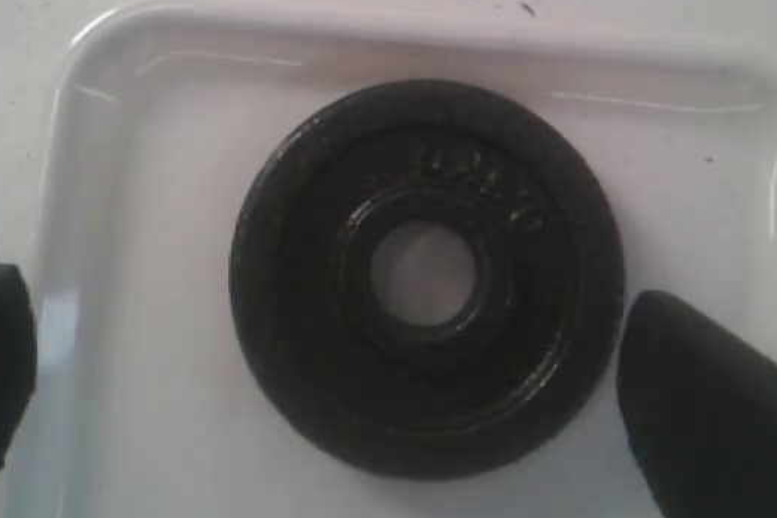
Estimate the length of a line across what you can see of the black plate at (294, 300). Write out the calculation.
Real size ≈ 8.6 cm
Opposite edges: (426, 81), (426, 478)
Size in pixels = 478 − 81 = 397 px
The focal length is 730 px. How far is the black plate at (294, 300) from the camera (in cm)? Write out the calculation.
Distance from the camera = focal length × real size ÷ size in pixels = 730 × 8.6 ÷ 397 = 15.8 cm
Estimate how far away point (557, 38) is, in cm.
17.7
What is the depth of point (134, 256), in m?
0.178
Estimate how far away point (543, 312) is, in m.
0.161
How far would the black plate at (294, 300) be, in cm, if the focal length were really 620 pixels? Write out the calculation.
Distance from the camera = focal length × real size ÷ size in pixels = 620 × 8.6 ÷ 397 = 13.4 cm
